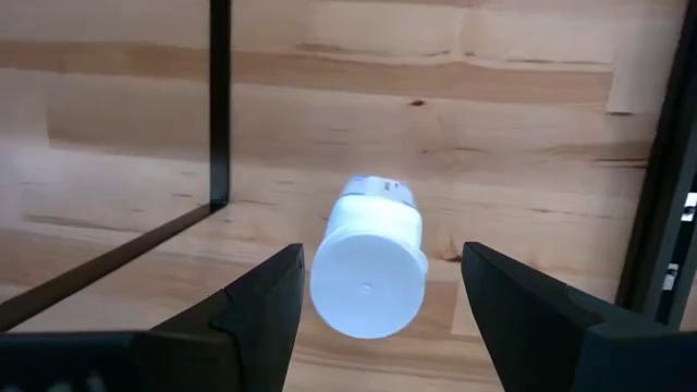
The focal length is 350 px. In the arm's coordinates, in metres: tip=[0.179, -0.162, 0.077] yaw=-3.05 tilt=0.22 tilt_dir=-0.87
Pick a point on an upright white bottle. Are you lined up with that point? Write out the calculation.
Upright white bottle: pixel (367, 273)
Where the gripper would land: (390, 247)
Offset right in the picture ≈ -0.008 m
Offset up in the picture ≈ -0.009 m
Picture right, in the arm's axes = (cos(yaw), sin(yaw)) = (cos(-3.05), sin(-3.05)) = (-0.996, -0.091)
Picture up, in the arm's axes = (-sin(yaw), cos(yaw)) = (0.091, -0.996)
Move = offset right * picture right + offset up * picture up = -0.008 * (-0.996, -0.091) + (-0.009) * (0.091, -0.996) = (0.007, 0.010) m
Target = tip + move = (0.179, -0.162) + (0.007, 0.010) = (0.186, -0.152) m
Length of the move = sqrt(0.007^2 + 0.010^2) = 0.012 m
Lined up (within 0.02 m)? 0.012 < 0.02, so yes
